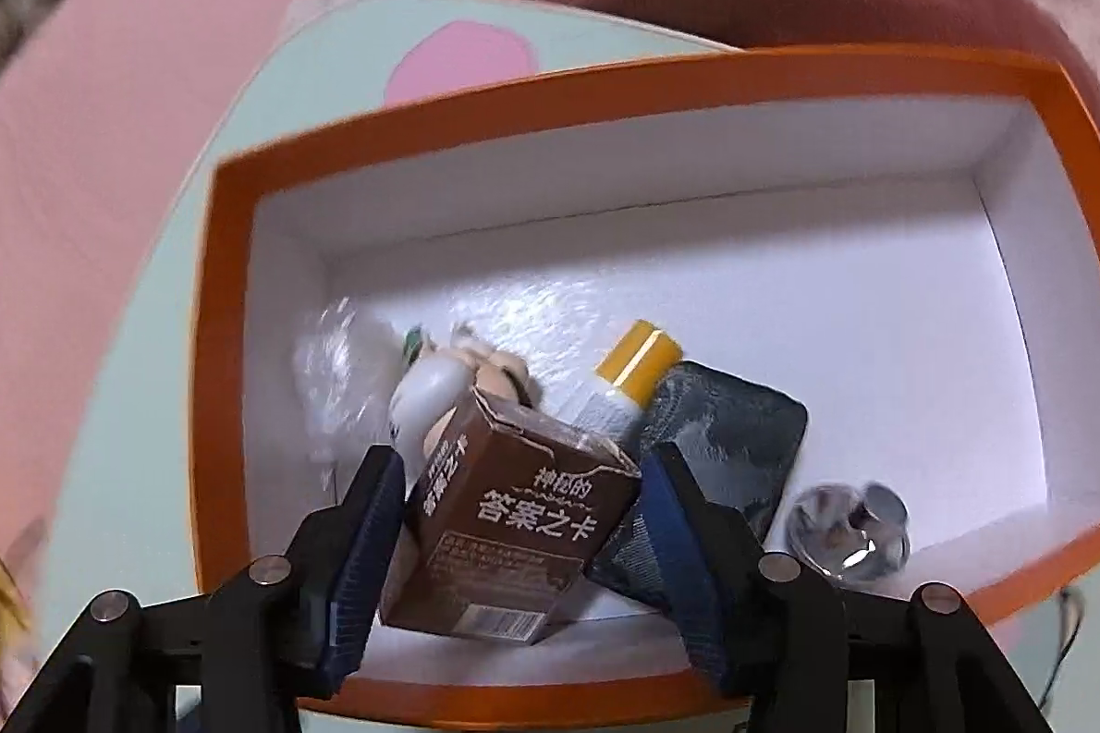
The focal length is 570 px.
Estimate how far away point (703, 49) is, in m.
0.19
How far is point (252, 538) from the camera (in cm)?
11.5
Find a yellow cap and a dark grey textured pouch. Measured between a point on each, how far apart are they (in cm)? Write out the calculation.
Yellow cap: pixel (641, 358), depth ≈ 14.4 cm
Dark grey textured pouch: pixel (739, 433), depth ≈ 13.2 cm
Gap in the image plane ≈ 3.0 cm
Depth gap = 14.4 − 13.2 = 1.2 cm
Distance = √(gap in the image plane² + depth gap²) = √(3.0² + 1.2²) = 3.2 cm
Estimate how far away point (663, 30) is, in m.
0.19
